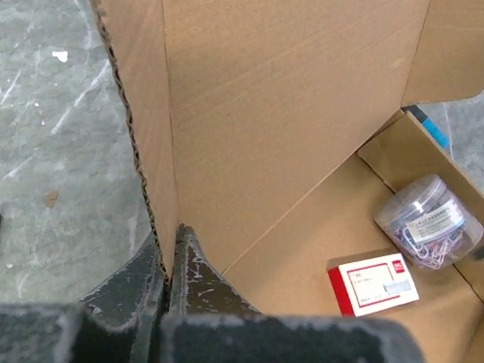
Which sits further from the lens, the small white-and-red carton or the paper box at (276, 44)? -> the small white-and-red carton
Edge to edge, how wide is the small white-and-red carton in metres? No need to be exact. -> 0.04 metres
